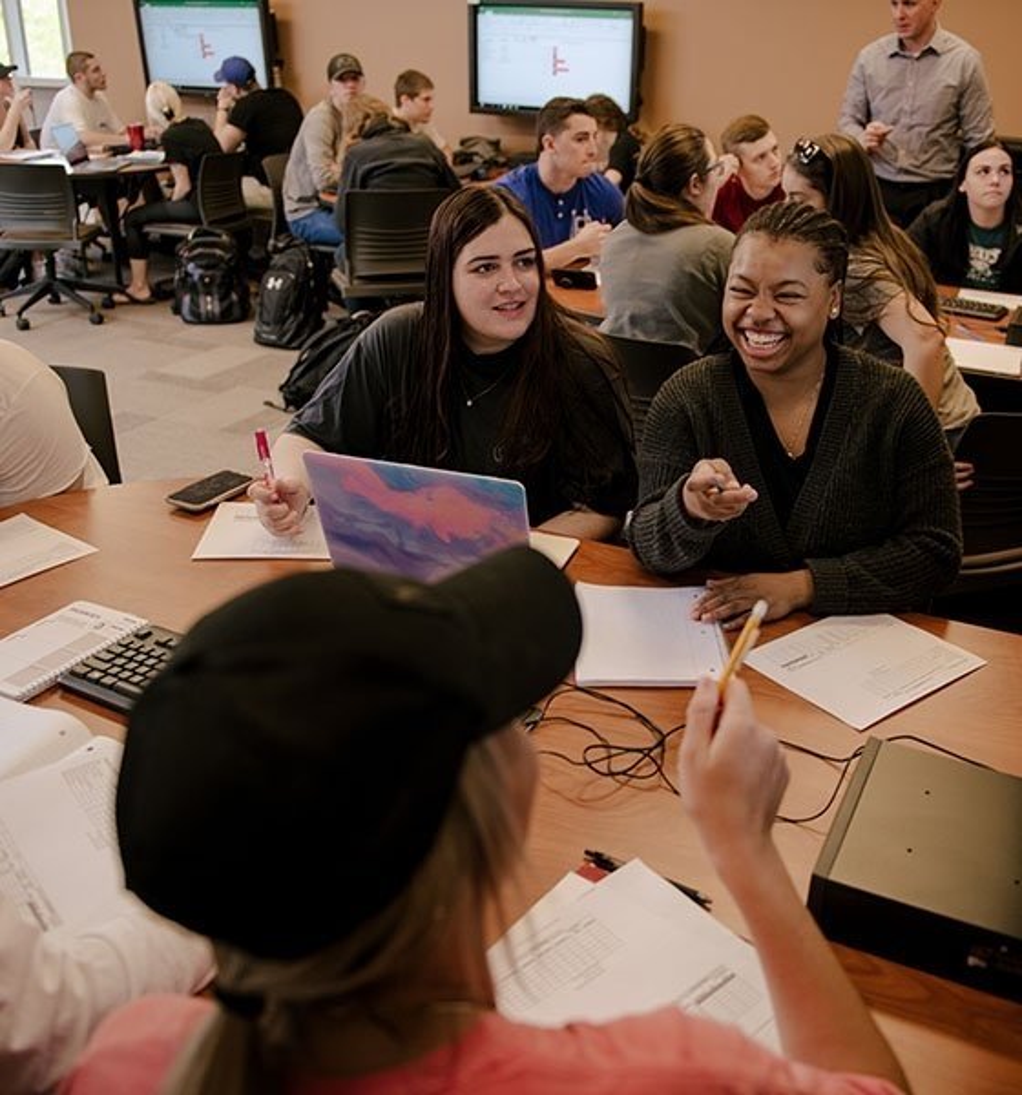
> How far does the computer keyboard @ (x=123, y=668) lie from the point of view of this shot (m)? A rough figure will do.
1.99 m
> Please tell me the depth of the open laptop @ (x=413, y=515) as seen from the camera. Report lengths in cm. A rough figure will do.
195 cm
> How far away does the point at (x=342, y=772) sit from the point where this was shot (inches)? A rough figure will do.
44 in
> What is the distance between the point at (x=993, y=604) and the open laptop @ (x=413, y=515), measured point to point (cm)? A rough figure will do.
129 cm
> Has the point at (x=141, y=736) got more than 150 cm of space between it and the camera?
nope
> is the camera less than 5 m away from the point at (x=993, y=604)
yep
